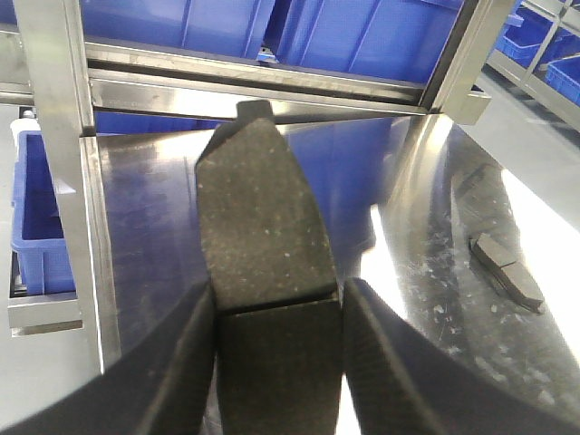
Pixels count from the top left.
### Now find how far the point at (477, 243) is from the point at (101, 284). Report lengths in cm.
Around 42.7 cm.

### Would you say the point at (222, 224) sits under 5 cm away from the camera? Answer yes or no.
No.

### Give me the depth of the point at (118, 144). Report lengths in cm.
Around 58.8 cm.

### distance camera the point at (376, 397)
Report lengths in cm.
Around 8.2 cm.

### Looking at this photo, what's the depth of the point at (101, 284)? Report lengths in cm.
Around 42.6 cm.

### Report the depth value at the point at (242, 368). Report lengths in cm.
Around 11.3 cm.

### The point at (477, 243) is how far from the camera? Report lengths in cm.
Around 54.7 cm.

